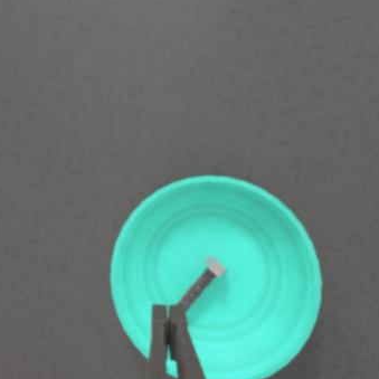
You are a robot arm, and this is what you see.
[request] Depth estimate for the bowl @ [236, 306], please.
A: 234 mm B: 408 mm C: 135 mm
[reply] A: 234 mm
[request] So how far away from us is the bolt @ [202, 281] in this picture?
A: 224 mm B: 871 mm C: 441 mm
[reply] A: 224 mm
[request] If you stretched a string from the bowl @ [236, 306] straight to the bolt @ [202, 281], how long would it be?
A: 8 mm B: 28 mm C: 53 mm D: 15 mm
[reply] B: 28 mm
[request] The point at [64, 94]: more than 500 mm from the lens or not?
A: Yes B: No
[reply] B: No
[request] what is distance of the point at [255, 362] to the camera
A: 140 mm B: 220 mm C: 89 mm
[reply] B: 220 mm
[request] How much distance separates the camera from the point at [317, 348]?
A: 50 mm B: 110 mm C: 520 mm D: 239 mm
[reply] D: 239 mm
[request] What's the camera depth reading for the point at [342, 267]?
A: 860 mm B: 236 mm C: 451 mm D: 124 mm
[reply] B: 236 mm
